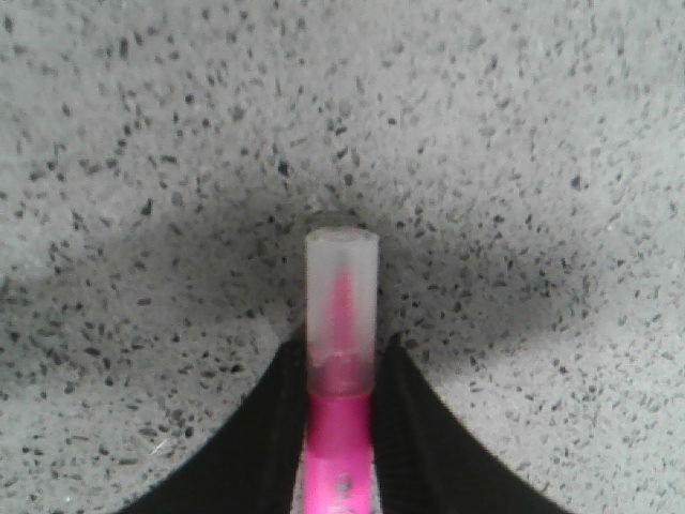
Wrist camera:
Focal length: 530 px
The distance from the camera to the spot at pixel (523, 170) is five inches.
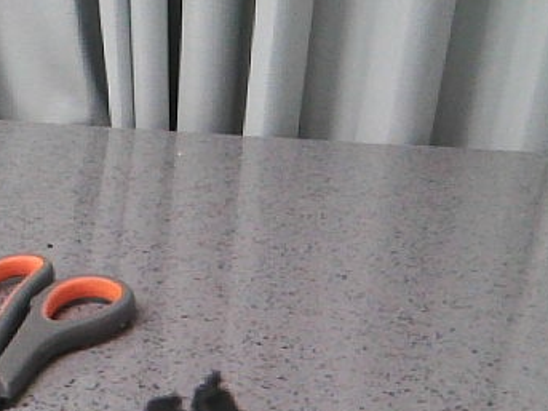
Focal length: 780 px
The distance from the camera to the spot at pixel (200, 141) is twenty-five inches.
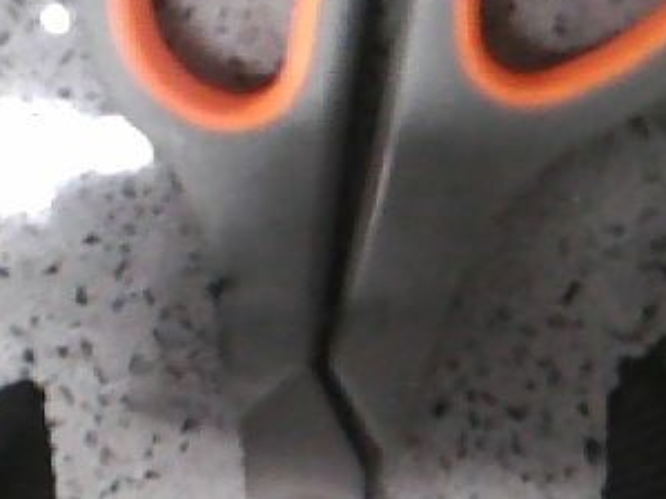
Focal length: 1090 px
The distance from the camera to the spot at pixel (658, 112) is five inches.
